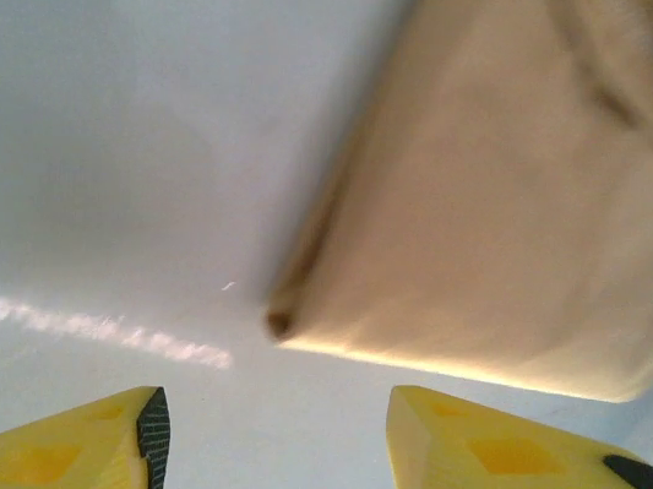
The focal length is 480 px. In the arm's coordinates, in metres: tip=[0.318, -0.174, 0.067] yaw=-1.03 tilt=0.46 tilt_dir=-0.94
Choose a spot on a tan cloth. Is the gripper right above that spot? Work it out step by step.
Tan cloth: at (479, 243)
Spot straight below the gripper: (205, 305)
Offset right in the picture ≈ 0.093 m
Offset up in the picture ≈ 0.000 m
Picture right, in the arm's axes = (cos(yaw), sin(yaw)) = (cos(-1.03), sin(-1.03)) = (0.515, -0.857)
Picture up, in the arm's axes = (-sin(yaw), cos(yaw)) = (0.857, 0.515)
Move = offset right · picture right + offset up · picture up = 0.093 · (0.515, -0.857) + 0.000 · (0.857, 0.515) = (0.048, -0.080) m
Goal = tip + move = (0.318, -0.174) + (0.048, -0.080) = (0.366, -0.254) m
Distance to move = √(0.048² + (-0.080)²) = 0.093 m
Lined up (within 0.02 m)? 0.093 ≥ 0.02, so no
